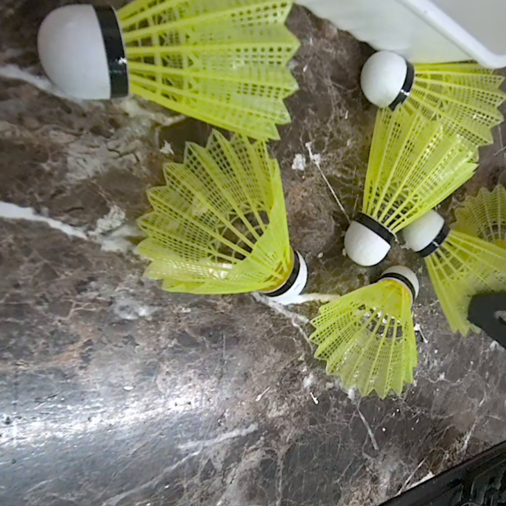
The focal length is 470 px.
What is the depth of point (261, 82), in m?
0.16
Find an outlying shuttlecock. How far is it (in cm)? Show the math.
Pixel: (456, 94)
Edges: (366, 61), (501, 114)
Apparent size = sqrt((501 - 366)^2 + (114 - 61)^2) = 145 px
True size: about 8.2 cm
Distance = focal length * true size / apparent size = 470 * 8.2 / 145 = 26.6 cm
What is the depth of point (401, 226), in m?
0.27
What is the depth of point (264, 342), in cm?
24.9
